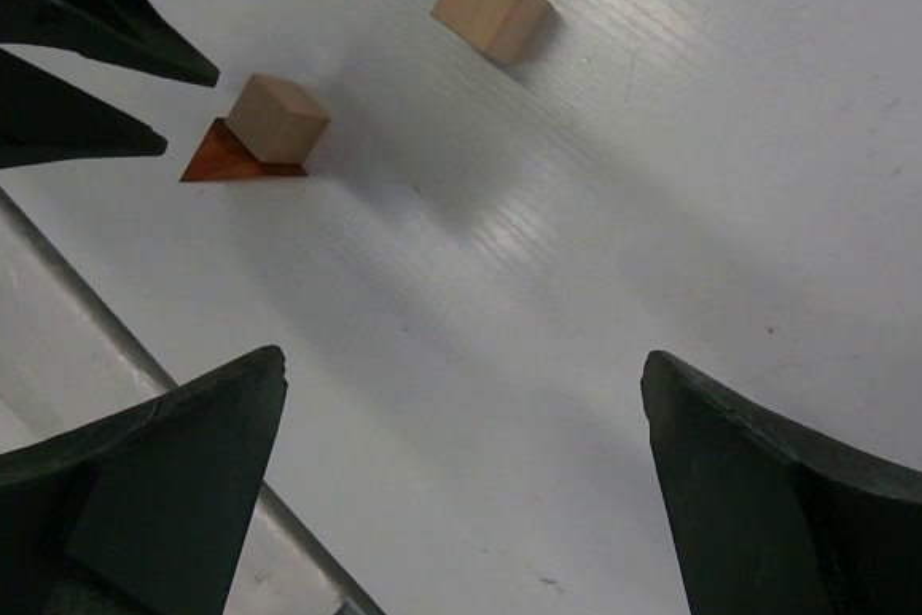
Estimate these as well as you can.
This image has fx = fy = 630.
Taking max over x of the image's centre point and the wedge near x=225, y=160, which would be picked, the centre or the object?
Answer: the centre
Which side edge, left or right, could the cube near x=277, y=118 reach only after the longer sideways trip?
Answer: right
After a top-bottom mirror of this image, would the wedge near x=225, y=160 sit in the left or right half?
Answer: left
